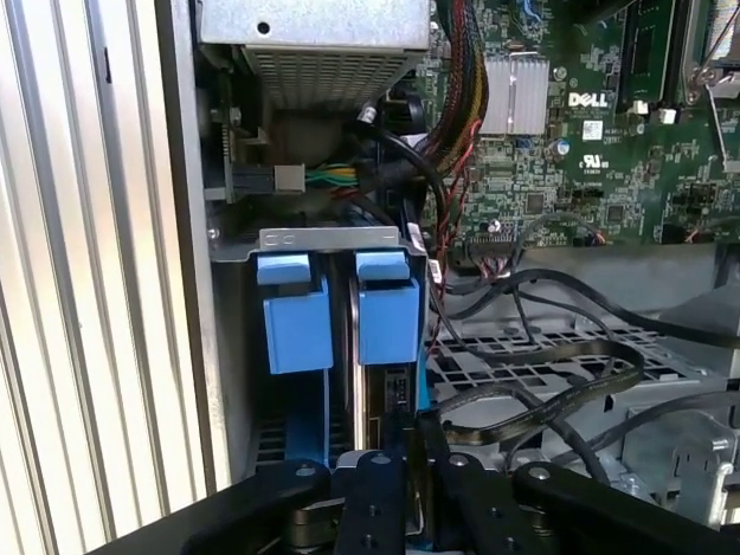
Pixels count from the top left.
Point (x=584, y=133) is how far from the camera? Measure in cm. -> Approx. 30.1 centimeters
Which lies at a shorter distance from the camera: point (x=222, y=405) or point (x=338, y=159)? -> Point (x=222, y=405)
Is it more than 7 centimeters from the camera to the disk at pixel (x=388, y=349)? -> Yes
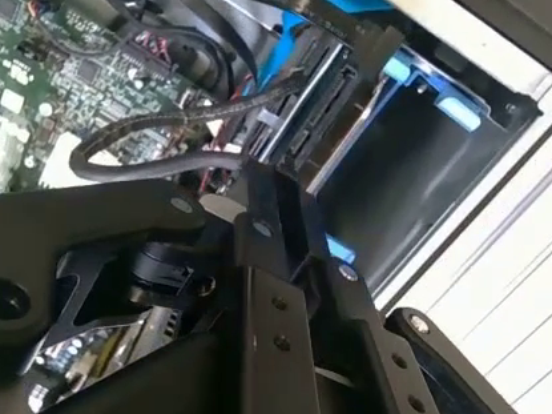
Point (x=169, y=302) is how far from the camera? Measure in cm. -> Approx. 10.7 centimeters
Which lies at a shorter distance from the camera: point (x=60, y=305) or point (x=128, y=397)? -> Point (x=128, y=397)
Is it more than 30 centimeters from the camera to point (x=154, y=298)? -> No
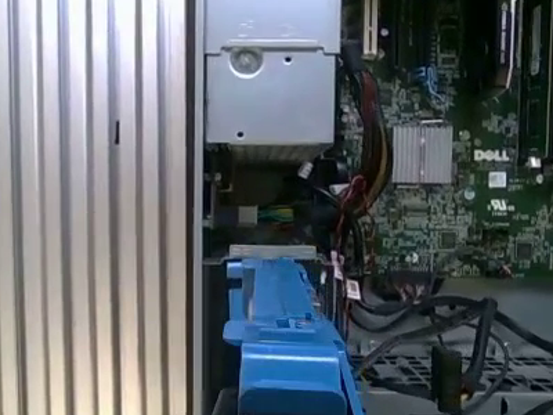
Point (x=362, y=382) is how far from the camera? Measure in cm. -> Approx. 35.8 centimeters
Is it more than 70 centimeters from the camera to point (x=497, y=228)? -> No
